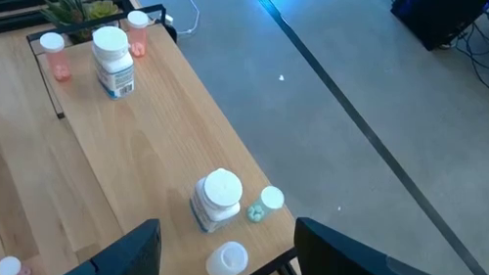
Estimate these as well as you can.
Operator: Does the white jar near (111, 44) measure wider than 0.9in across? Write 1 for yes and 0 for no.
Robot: 1
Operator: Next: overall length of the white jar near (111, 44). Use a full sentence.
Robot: The longest measurement of the white jar near (111, 44) is around 8.9cm.
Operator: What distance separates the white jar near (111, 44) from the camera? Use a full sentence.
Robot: Relative to the camera, the white jar near (111, 44) sits at a depth of 36.6cm.
